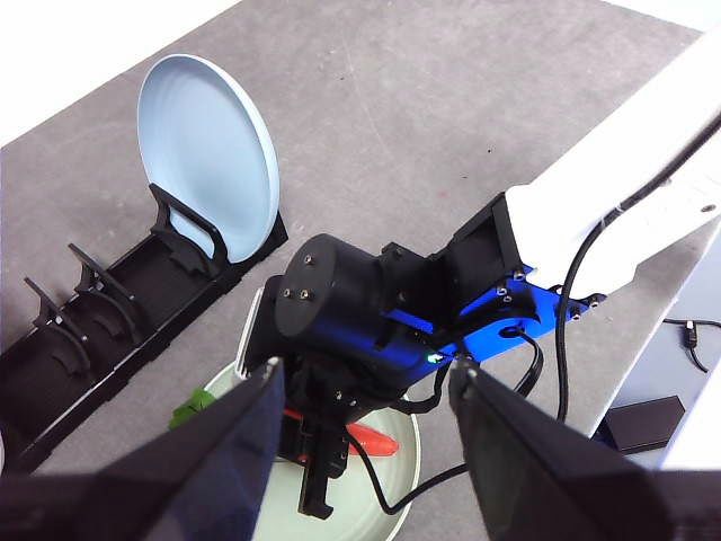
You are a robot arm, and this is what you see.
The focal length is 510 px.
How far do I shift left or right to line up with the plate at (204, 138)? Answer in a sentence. Lining my fingers up with the plate at (204, 138) takes a sideways move of 162mm left.
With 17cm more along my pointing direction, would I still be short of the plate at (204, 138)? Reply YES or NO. YES
